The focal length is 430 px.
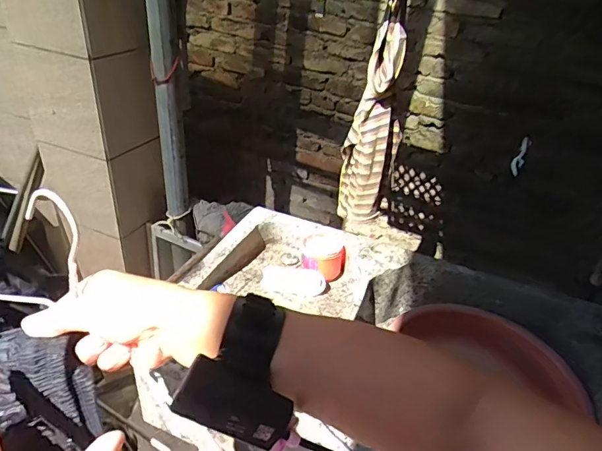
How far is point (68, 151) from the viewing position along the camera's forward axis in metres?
1.447

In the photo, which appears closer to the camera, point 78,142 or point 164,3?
point 164,3

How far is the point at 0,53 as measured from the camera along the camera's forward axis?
1.498m

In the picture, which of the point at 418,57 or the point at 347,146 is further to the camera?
the point at 418,57

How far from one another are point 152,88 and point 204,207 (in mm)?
446

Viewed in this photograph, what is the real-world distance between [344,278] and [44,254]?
5.002 feet

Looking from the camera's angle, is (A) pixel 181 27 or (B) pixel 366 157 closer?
(B) pixel 366 157

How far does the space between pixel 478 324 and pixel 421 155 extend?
3.052 ft

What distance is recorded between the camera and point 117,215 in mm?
1521

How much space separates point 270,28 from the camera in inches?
68.00

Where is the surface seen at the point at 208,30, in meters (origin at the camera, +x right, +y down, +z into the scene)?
(-0.393, -0.829, 1.830)

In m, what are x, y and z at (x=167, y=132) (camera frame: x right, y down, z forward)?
(-0.430, -0.302, 1.397)

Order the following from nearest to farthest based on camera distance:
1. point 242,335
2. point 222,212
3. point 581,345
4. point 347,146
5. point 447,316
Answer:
point 242,335, point 581,345, point 447,316, point 347,146, point 222,212

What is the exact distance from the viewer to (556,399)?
36.56 inches

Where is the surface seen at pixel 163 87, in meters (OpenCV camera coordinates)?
(-0.421, -0.423, 1.321)

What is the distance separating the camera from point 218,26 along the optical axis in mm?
1807

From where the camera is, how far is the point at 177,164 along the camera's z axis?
1.453 metres

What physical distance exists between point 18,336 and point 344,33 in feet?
5.183

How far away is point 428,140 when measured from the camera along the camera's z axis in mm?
1727

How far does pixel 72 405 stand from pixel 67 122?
1.302 metres

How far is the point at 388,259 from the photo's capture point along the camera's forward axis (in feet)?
3.500

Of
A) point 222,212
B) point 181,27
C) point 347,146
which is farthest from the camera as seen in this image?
point 222,212

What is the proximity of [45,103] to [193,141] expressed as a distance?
768 millimetres
